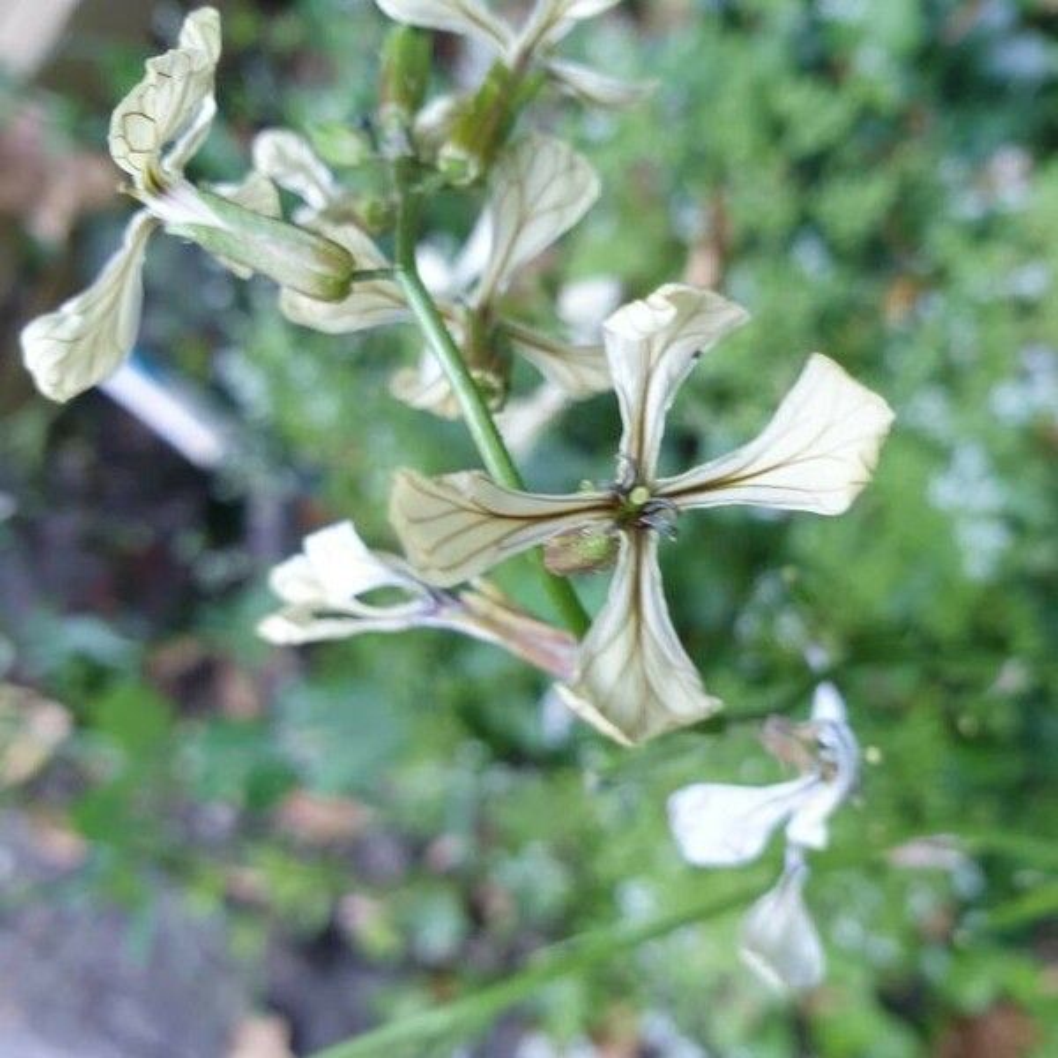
what is distance of the cream colored petal at pixel (799, 450) to the camera
Report lengths in mm. Reply in plain English. The camera's distance to the cream colored petal at pixel (799, 450) comes out to 115 mm.
I want to know how far the eruca sativa flower at pixel (760, 817) is from the camera. Report lengths in mm. Reply in plain English. The eruca sativa flower at pixel (760, 817) sits 135 mm from the camera.
I'd like the distance from the camera to the white flower at pixel (648, 503). Report lengths in mm. Reply in plain English. The range from the camera to the white flower at pixel (648, 503) is 120 mm.
